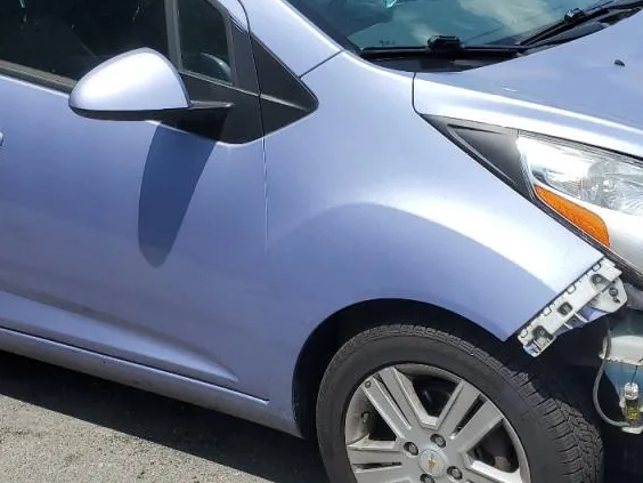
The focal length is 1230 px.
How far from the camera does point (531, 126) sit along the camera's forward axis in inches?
116

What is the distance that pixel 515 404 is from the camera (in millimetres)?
2899

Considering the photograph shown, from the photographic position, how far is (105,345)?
12.1 feet

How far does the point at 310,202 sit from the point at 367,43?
18.6 inches

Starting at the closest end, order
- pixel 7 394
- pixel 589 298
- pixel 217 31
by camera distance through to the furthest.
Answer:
pixel 589 298, pixel 217 31, pixel 7 394

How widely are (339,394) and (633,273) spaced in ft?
2.69

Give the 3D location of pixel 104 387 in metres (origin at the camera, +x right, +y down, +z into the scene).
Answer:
(-0.80, 0.54, 4.50)

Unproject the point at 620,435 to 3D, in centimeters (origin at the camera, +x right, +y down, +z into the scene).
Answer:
(73, 47, 305)

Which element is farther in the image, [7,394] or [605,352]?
[7,394]

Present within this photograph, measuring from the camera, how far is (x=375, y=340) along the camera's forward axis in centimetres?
304

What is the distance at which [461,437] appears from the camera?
3025 millimetres

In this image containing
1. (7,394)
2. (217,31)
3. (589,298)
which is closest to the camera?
(589,298)

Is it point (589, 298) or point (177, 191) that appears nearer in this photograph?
point (589, 298)

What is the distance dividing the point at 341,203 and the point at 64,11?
119cm

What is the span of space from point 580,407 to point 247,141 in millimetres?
1069

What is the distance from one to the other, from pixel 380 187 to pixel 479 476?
0.75m

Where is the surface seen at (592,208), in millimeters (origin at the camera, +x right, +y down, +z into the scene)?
(618, -76, 2840)

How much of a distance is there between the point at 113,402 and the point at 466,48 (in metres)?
1.91

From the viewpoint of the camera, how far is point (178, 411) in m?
4.27

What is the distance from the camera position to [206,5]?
3.31 m

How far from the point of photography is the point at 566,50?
341 cm

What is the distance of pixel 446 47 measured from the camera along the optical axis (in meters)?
3.26

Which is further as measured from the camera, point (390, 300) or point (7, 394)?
point (7, 394)
